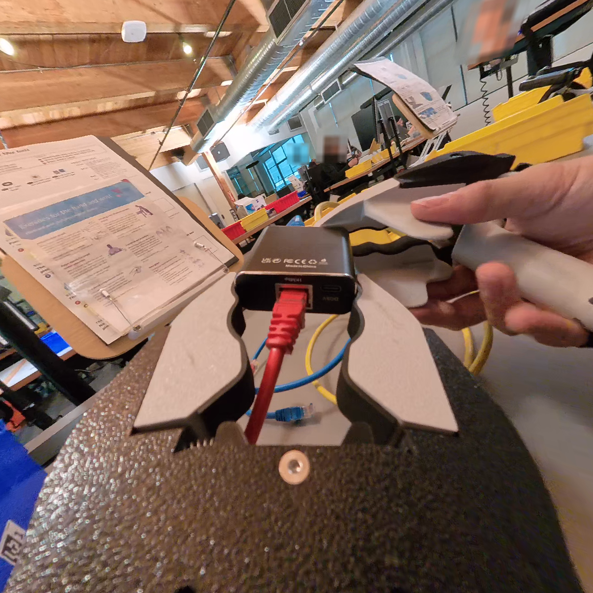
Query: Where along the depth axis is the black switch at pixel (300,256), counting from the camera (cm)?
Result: 11.5
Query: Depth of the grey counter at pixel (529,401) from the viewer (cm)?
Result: 16.3
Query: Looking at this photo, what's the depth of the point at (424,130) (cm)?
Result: 98.4
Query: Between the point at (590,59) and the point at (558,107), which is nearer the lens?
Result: point at (558,107)
